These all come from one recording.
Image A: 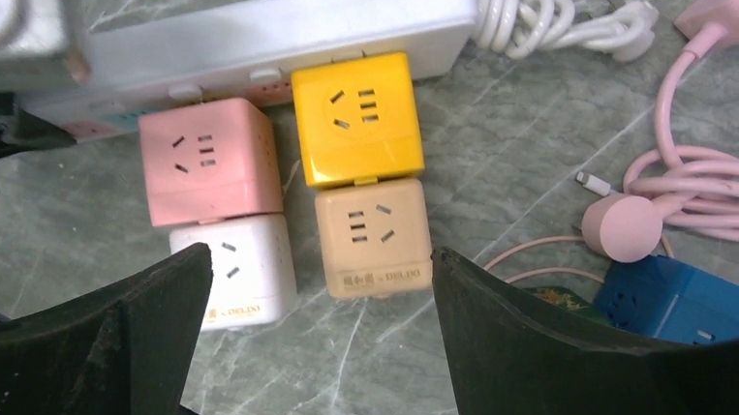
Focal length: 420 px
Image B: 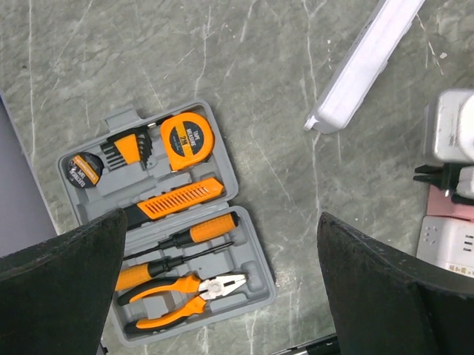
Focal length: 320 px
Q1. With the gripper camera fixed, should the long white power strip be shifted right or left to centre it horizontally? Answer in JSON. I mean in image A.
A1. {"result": "right"}

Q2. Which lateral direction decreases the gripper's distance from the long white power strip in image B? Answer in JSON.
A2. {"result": "right"}

